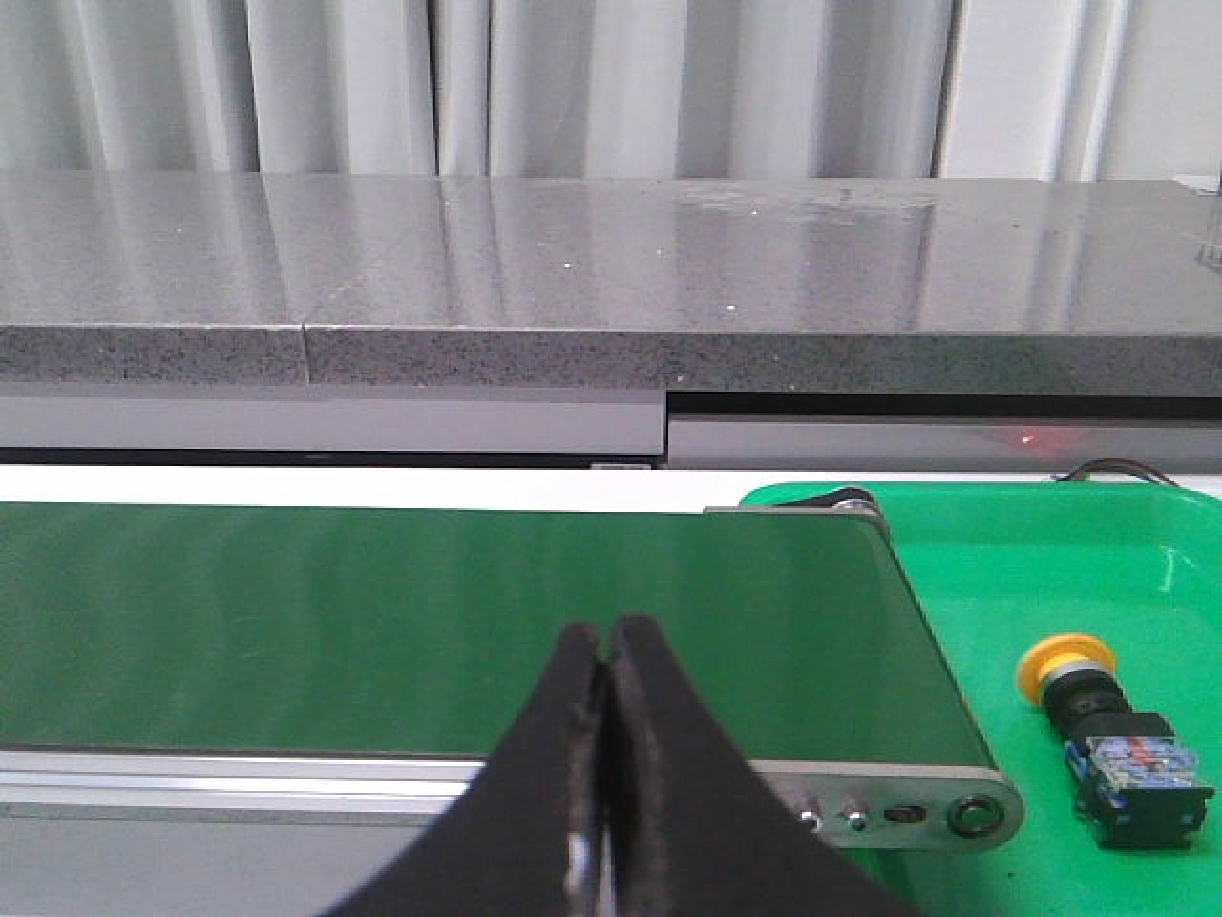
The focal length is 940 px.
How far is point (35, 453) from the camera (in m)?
0.627
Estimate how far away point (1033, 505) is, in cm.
50.8
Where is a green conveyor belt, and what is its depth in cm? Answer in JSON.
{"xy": [440, 623], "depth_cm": 33.6}
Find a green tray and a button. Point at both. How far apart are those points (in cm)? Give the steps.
Green tray: pixel (1068, 554), depth ≈ 50.7 cm
Button: pixel (1106, 725), depth ≈ 34.5 cm
Difference in the image plane ≈ 7.8 cm
Depth difference = 50.7 - 34.5 = 16.2 cm
Total distance = √(difference in the image plane² + depth difference²) = √(7.8² + 16.2²) = 18.0 cm
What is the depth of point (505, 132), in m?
1.067
